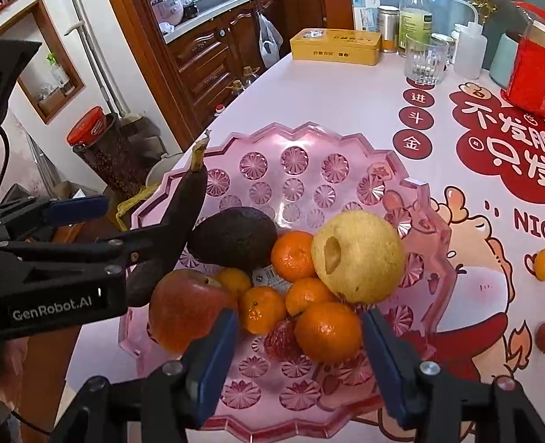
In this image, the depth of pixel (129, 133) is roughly 47.4 in.
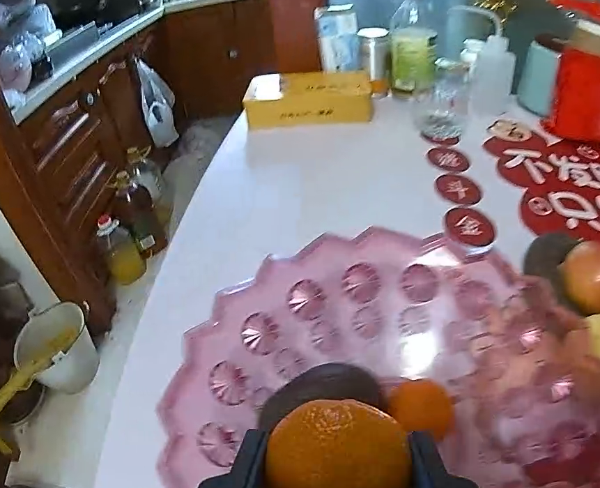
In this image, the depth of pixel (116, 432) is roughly 11.4 in.
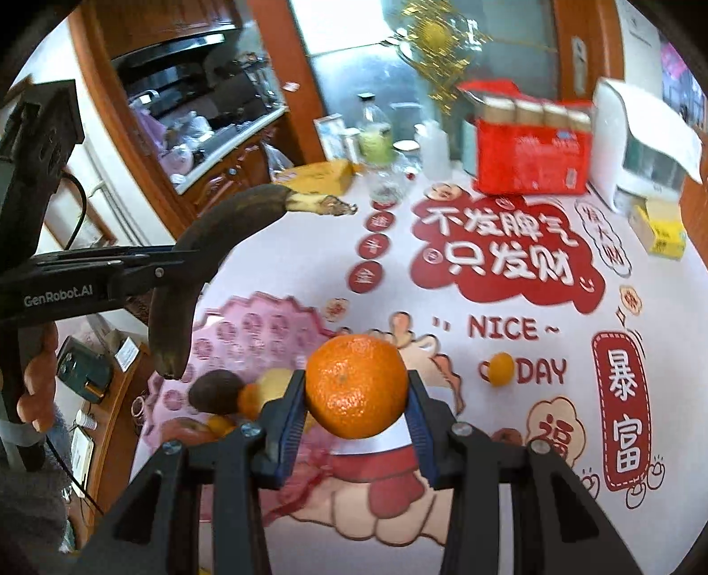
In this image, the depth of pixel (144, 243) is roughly 43.5 in.
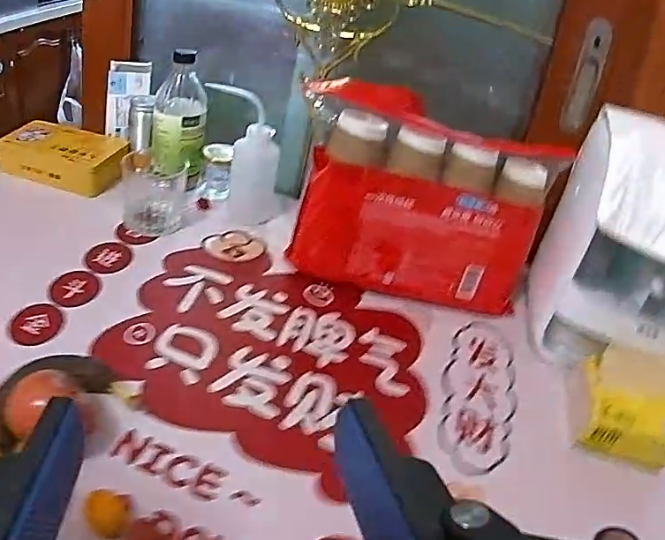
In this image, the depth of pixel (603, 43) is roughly 23.4 in.
